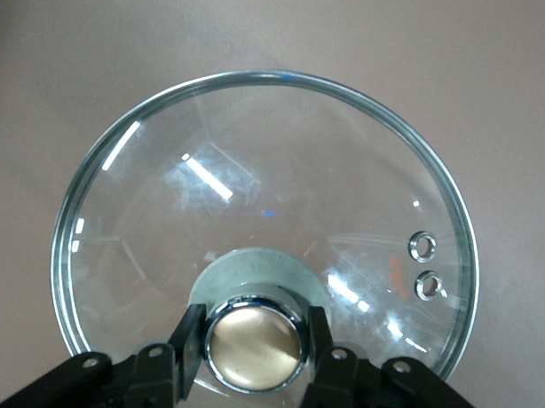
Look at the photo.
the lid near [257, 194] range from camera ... 249 millimeters
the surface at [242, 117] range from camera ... 213 millimeters
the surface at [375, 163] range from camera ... 254 millimeters
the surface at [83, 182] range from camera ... 192 millimeters
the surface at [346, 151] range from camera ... 252 millimeters
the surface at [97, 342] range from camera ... 221 millimeters
